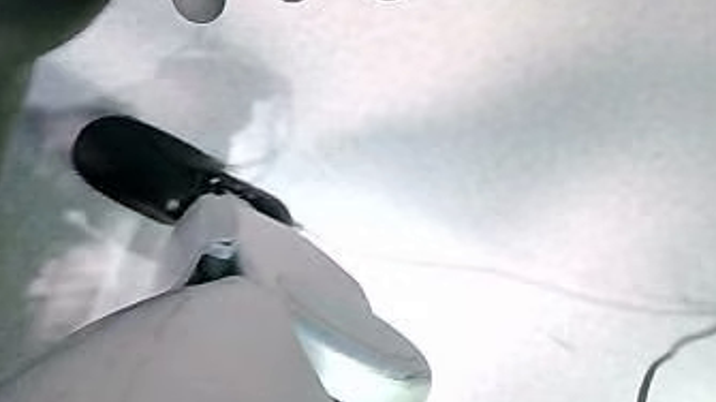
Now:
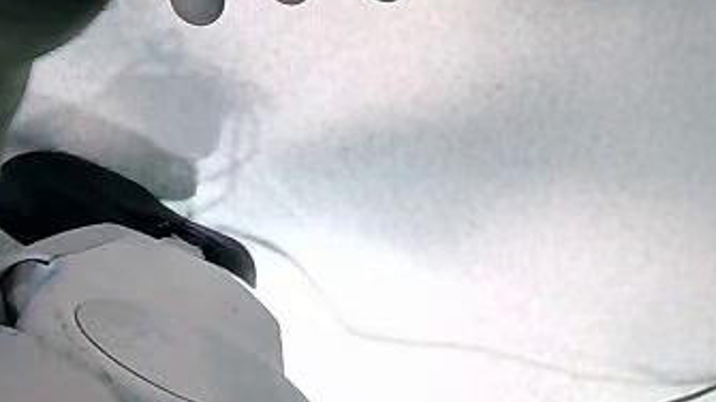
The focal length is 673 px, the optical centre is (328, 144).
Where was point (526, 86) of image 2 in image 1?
[534, 57]
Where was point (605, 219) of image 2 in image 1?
[607, 176]
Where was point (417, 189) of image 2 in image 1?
[434, 151]
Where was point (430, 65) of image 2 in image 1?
[446, 40]
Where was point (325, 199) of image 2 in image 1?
[353, 161]
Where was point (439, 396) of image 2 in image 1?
[454, 331]
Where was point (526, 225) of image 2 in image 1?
[533, 182]
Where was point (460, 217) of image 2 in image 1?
[473, 175]
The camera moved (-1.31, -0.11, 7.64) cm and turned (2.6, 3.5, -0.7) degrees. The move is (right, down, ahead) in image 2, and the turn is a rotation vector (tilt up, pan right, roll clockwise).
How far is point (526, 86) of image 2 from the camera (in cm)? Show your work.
In image 1: (534, 57)
Lens distortion: small
Without the rotation = (534, 57) rotated by (-2.6, -3.5, 0.7) degrees = (490, 91)
Disparity in x = 490 - 526 = -36 px
Pixels from centre = 490 - 328 = 162 px
Depth = (focal length * move right - pixels from centre * move ahead) / disparity = (673 * (-1.31) - 162 * 7.64) / (-36) = (-881.63 - 1237.68) / (-36) = -2119.31 / (-36) = 58.9 cm
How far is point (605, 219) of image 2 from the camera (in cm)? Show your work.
In image 1: (607, 176)
Lens distortion: small
Without the rotation = (607, 176) rotated by (-2.6, -3.5, 0.7) degrees = (560, 209)
Disparity in x = 560 - 605 = -45 px
Pixels from centre = 560 - 328 = 232 px
Depth = (focal length * move right - pixels from centre * move ahead) / disparity = (673 * (-1.31) - 232 * 7.64) / (-45) = (-881.63 - 1772.48) / (-45) = -2654.11 / (-45) = 59.0 cm
